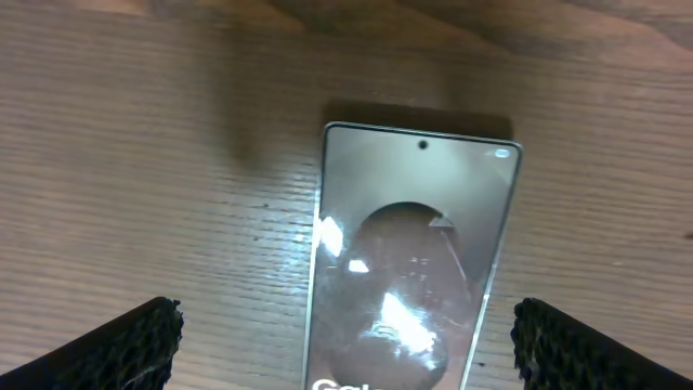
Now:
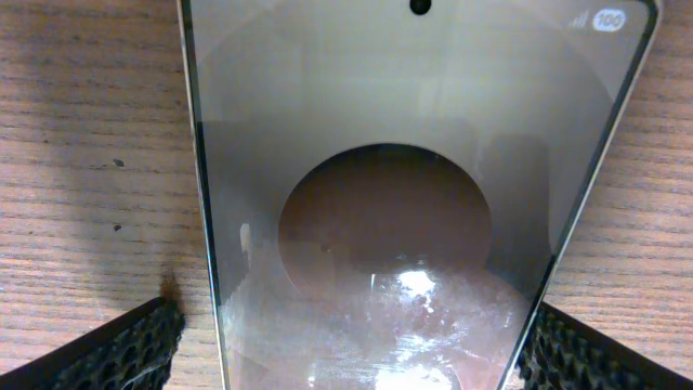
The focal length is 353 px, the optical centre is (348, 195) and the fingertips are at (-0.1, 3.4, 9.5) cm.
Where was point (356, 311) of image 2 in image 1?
[390, 290]
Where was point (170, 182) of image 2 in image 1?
[292, 216]
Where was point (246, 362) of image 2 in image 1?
[322, 325]
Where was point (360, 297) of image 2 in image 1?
[392, 282]
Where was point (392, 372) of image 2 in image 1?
[409, 333]
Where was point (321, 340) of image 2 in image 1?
[369, 309]
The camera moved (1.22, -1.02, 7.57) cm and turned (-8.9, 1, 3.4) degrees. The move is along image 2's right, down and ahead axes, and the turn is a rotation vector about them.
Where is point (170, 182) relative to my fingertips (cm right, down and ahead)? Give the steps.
Match in image 1: (292, 216)
Lens distortion: small
Corrected for the turn = (292, 216) rotated by (8.9, -1, -3.4) degrees = (285, 165)
Shift in x = 285 - 170 = 115 px
Pixels from centre = 285 - 348 = -63 px
Depth = (focal length × move right - pixels from centre × move ahead) / shift = (353 × 1.22 - (-63) × 7.57) / 115 = (430.66 - (-476.91)) / 115 = 907.57 / 115 = 7.9 cm
Right of the camera = (x - centre x) × depth / focal length = (170 - 348) × 7.9 / 353 = -4.0 cm
Down from the camera = (y - centre y) × depth / focal length = (182 - 195) × 7.9 / 353 = -0.3 cm
From the fingertips = (right, down, depth) - fingertips = (-4.0, -0.3, 7.9) - (-0.1, 3.4, 9.5) = (-3.9, -3.7, -1.6) cm
Between the fingers? no
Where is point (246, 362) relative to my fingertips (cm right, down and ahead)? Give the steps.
Match in image 1: (322, 325)
Lens distortion: small
Corrected for the turn = (322, 325) rotated by (8.9, -1, -3.4) degrees = (323, 267)
Shift in y = 267 - 362 = -95 px
Pixels from centre = 267 - 195 = 72 px
Depth = (focal length × move down - pixels from centre × move ahead) / shift = (353 × (-1.02) - 72 × 7.57) / (-95) = (-360.06 - 545.04) / (-95) = -905.1 / (-95) = 9.5 cm
Right of the camera = (x - centre x) × depth / focal length = (246 - 348) × 9.5 / 353 = -2.7 cm
Down from the camera = (y - centre y) × depth / focal length = (362 - 195) × 9.5 / 353 = 4.5 cm
From the fingertips = (right, down, depth) - fingertips = (-2.7, 4.5, 9.5) - (-0.1, 3.4, 9.5) = (-2.6, 1.1, 0.0) cm
Between the fingers? maybe
